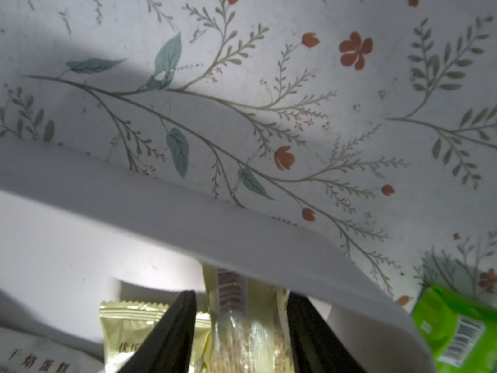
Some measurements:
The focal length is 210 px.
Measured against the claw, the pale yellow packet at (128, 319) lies left.
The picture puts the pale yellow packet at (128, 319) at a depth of ten centimetres.
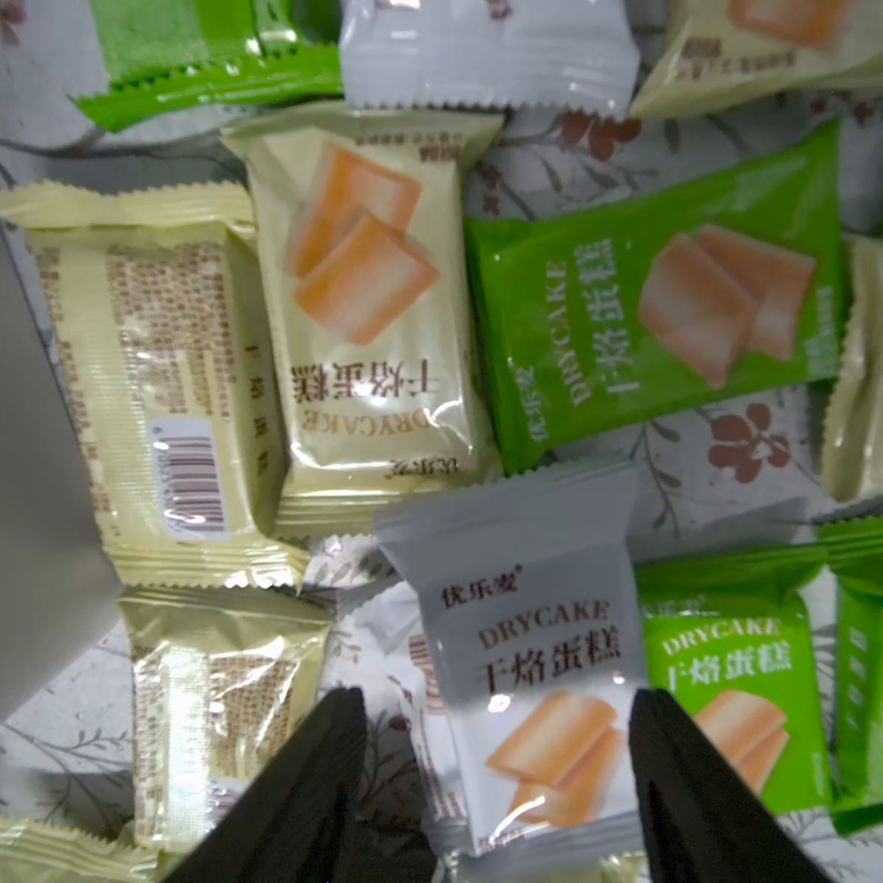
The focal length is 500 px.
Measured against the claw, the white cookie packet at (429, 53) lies left.
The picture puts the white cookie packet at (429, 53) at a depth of nine centimetres.
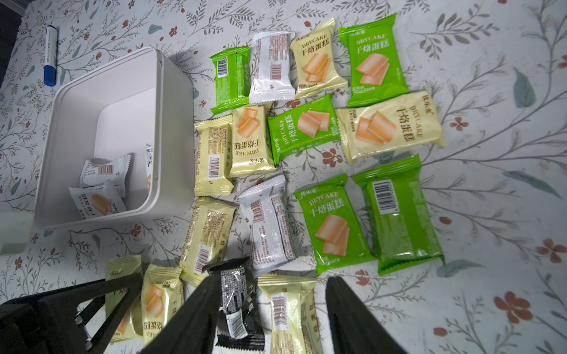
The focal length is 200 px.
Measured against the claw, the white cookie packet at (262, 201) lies left.
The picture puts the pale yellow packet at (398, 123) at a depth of eighteen centimetres.
